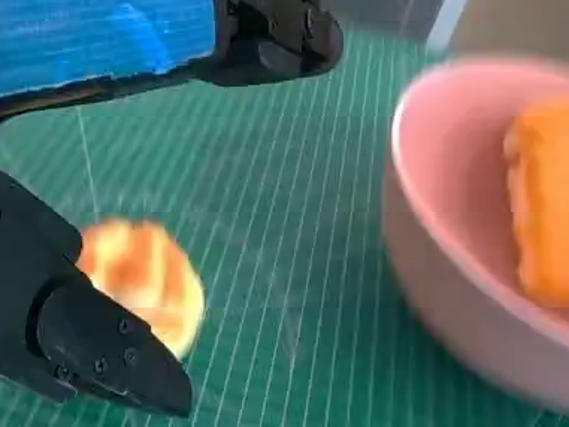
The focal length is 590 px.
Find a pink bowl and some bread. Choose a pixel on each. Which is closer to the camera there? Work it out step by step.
Pink bowl: at (438, 157), depth ≈ 32.6 cm
Bread: at (132, 260), depth ≈ 26.4 cm
Compare the depths: 26.4 < 32.6
Closer: bread
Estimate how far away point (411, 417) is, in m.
0.271
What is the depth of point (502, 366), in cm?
22.7
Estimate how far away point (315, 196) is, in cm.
36.7
